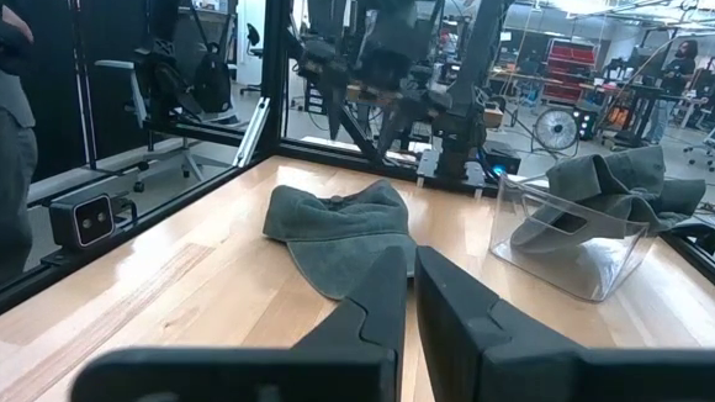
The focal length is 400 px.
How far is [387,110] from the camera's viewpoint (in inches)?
18.72

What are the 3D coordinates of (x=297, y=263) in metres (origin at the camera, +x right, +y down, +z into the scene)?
(-0.065, 0.068, 0.442)

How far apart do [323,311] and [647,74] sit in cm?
481.6

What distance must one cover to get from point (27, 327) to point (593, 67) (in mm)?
4629

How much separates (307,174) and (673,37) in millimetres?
4731

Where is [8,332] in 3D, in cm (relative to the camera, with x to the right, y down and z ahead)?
(-27.3, 10.2, 31.5)

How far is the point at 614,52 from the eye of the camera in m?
3.89

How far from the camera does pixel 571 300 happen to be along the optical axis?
1.563 ft

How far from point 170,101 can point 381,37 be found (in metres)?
0.78

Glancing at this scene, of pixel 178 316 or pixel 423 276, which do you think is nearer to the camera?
pixel 423 276

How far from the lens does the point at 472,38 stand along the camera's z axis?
0.66m

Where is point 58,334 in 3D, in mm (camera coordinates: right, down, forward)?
(-237, 106, 319)

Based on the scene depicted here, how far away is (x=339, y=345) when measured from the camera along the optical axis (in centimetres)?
5.8

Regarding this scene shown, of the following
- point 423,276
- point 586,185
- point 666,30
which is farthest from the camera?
point 666,30

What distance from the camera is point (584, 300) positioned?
47.8cm

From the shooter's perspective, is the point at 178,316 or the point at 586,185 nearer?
the point at 178,316

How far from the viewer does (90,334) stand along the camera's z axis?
12.71 inches

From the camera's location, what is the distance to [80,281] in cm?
38.2

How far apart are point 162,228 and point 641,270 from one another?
672 mm

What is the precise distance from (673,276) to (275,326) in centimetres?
58.2

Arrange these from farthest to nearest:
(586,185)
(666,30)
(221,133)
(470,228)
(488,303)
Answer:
(666,30) → (221,133) → (470,228) → (586,185) → (488,303)

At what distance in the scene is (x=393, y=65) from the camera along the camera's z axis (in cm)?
45.6

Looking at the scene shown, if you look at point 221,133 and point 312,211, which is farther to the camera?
point 221,133
